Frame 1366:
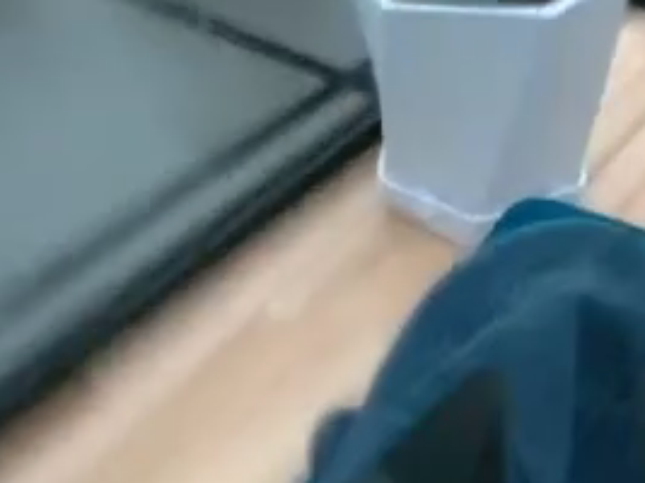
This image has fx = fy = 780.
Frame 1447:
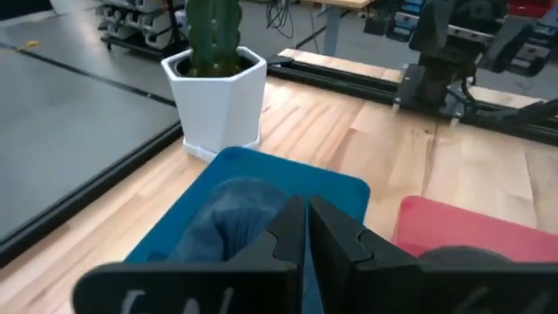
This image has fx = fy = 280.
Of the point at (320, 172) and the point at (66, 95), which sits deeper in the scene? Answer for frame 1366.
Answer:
point at (66, 95)
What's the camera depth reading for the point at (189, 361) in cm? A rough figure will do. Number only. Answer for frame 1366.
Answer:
40
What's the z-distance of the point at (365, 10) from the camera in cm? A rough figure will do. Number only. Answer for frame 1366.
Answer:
39
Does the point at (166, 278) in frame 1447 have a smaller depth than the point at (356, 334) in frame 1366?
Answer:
yes
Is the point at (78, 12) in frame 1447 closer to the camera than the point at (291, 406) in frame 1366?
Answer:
no
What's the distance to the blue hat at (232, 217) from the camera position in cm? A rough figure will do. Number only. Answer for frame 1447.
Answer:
25
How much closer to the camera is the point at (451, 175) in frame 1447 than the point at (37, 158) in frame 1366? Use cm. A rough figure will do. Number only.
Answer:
176
